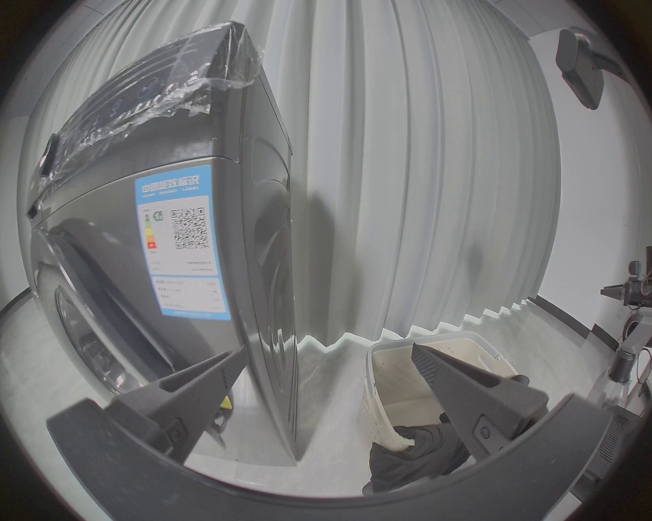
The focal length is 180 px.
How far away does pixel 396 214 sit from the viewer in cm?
63.9

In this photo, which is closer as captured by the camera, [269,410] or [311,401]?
[269,410]

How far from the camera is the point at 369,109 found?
22.04 inches

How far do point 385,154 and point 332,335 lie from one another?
81.7 centimetres

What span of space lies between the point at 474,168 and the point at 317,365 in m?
1.177

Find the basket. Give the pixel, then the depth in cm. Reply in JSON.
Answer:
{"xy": [400, 380], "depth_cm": 47.5}

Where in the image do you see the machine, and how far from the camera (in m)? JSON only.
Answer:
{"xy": [204, 236], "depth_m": 0.099}

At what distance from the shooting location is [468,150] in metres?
0.582

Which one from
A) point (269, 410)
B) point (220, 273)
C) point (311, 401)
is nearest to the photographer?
point (220, 273)

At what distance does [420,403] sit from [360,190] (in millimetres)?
868

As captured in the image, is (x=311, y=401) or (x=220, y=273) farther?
(x=311, y=401)

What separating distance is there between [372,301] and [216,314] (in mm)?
748

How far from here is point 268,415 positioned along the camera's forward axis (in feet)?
0.582

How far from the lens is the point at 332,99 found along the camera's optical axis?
19.37 inches

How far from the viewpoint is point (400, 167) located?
0.579 meters

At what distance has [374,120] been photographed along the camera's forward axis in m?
0.567

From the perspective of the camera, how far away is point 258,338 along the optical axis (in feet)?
0.519

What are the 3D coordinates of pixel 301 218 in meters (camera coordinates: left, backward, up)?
(0.090, -0.653, 0.157)

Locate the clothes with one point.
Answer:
(414, 454)

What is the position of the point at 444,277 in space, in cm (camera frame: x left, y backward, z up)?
(-60.0, -79.3, -8.8)
